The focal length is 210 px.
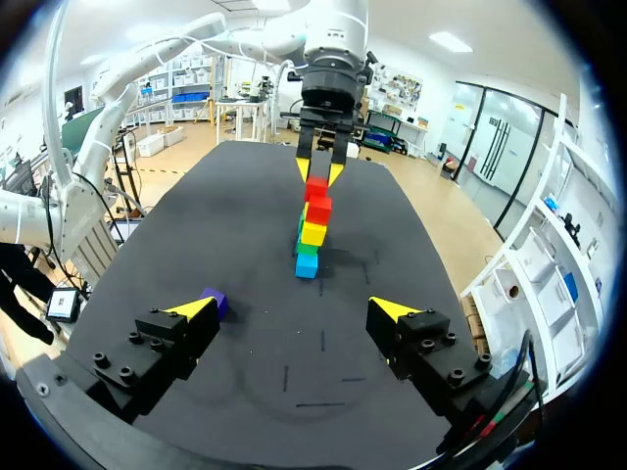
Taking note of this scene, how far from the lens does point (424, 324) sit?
60 mm

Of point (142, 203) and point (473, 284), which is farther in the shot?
point (142, 203)

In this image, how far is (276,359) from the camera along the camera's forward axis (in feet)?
0.71

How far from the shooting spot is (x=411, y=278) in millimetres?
352

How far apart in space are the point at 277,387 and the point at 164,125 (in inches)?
192.34

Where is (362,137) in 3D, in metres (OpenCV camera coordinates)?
(1.222, -1.765, 3.647)

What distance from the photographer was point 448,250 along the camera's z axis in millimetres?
1670

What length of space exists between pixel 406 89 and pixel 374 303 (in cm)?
502.5

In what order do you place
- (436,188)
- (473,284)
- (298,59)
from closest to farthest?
1. (298,59)
2. (473,284)
3. (436,188)

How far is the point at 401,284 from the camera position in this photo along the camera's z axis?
0.34m

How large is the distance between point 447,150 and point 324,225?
5.34 meters

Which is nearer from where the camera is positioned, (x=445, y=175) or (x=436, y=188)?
(x=436, y=188)

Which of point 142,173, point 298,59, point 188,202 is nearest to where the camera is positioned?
point 298,59

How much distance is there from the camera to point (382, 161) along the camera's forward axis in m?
3.23

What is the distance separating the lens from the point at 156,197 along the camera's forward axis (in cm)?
159.8

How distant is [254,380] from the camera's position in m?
0.19

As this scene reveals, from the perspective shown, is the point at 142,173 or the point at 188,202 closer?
the point at 188,202

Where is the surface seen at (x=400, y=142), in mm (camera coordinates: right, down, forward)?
(2184, -1871, 3884)

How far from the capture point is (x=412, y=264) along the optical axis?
1.248 ft

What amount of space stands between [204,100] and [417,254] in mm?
4579

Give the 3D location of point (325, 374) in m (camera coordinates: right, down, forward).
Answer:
(0.032, 0.183, 0.209)

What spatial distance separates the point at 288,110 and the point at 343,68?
4.23 m

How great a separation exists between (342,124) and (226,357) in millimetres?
346
